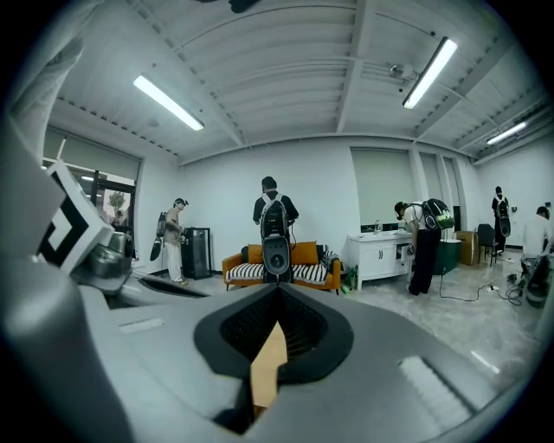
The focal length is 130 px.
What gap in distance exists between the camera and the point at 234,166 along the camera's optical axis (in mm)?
2498

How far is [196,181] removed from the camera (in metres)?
2.658

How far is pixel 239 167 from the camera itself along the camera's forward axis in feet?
8.124

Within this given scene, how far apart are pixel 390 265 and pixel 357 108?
2.402 meters

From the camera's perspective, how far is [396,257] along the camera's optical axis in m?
1.438

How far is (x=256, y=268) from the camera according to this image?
1.829 m

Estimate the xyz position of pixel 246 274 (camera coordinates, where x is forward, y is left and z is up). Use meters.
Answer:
(1.690, 0.437, -0.763)

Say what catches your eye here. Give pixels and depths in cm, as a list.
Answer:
- white cabinet (381, 254): 149.3 cm

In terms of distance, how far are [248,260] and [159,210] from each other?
7.323 ft

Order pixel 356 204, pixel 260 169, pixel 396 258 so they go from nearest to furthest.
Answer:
pixel 396 258 < pixel 356 204 < pixel 260 169

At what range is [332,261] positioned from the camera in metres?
1.497

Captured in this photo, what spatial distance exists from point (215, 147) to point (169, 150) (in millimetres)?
1123

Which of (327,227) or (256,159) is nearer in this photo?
(327,227)

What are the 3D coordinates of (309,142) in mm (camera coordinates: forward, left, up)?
(2216, -589, 1448)

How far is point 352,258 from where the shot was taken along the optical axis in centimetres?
178.9

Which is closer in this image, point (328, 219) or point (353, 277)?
point (353, 277)

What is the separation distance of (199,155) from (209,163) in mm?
335

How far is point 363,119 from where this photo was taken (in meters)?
1.692
